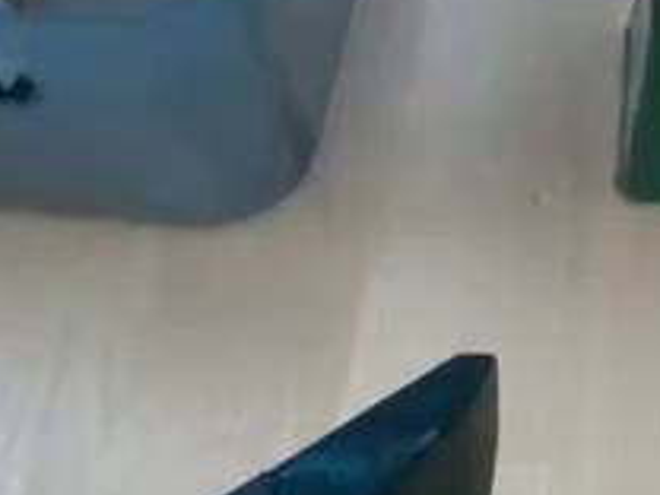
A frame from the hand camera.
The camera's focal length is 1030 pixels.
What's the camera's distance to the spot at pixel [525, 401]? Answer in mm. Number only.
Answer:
228
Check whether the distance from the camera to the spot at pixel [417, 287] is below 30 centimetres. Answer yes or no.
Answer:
Yes.
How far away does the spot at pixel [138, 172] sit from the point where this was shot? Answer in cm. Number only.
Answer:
23.9
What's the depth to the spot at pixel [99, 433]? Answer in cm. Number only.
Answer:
24.2
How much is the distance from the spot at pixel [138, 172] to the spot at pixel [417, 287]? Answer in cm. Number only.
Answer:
6.5
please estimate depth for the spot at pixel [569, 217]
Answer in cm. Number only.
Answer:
24.7
